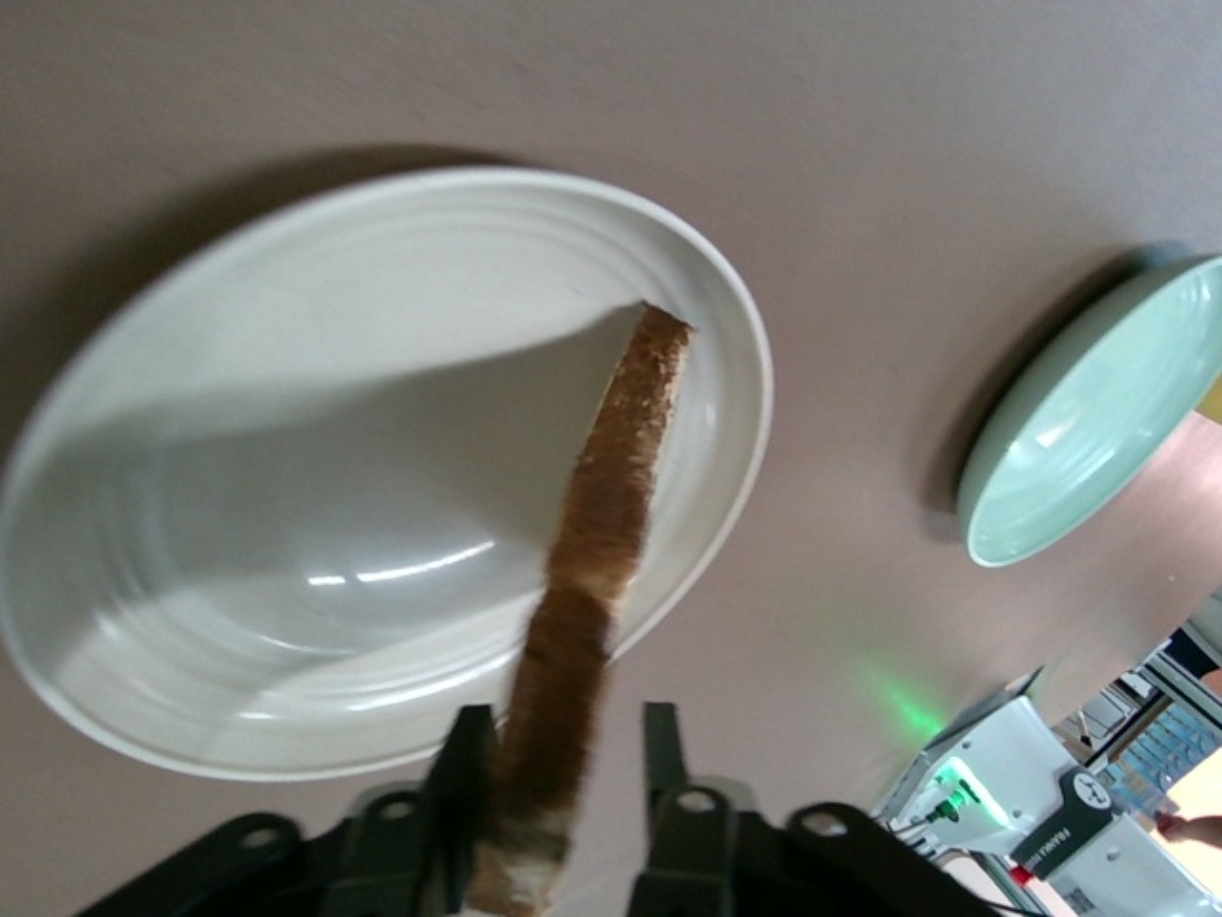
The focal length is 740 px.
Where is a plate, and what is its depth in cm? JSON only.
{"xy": [287, 488], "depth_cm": 18.1}
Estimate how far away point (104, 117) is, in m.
0.128
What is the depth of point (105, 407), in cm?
14.5
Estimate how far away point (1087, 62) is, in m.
0.247
